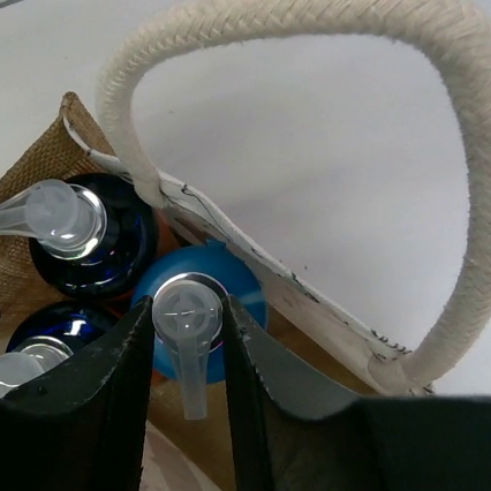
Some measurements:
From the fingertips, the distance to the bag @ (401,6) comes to 11cm.
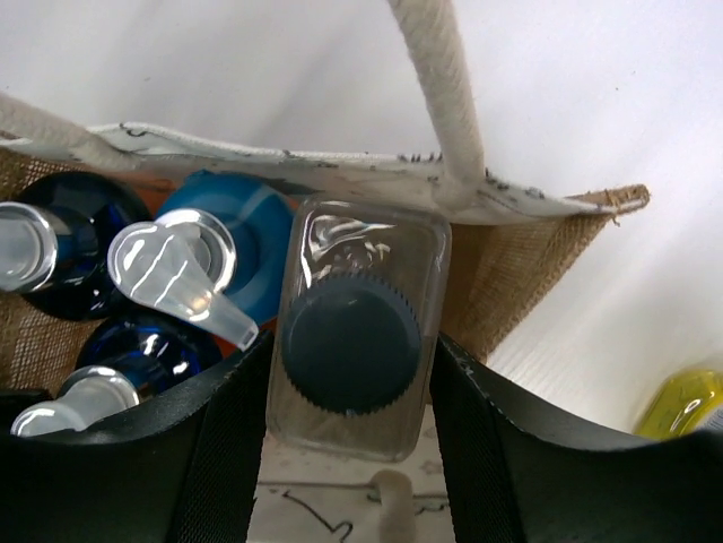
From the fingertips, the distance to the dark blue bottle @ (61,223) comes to 10cm.
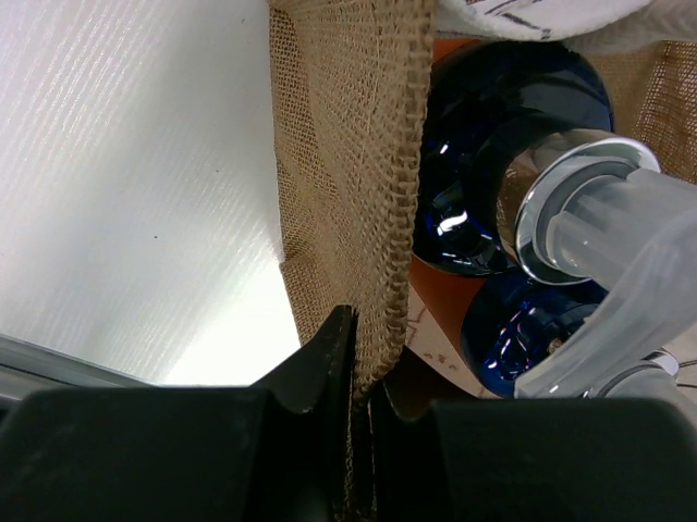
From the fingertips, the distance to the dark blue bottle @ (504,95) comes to 9cm.
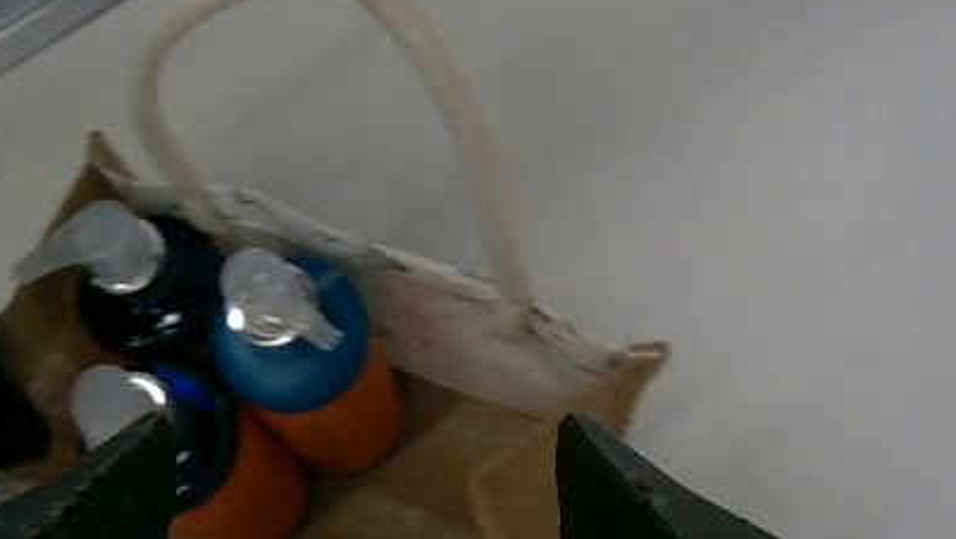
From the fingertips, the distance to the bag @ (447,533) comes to 29cm.
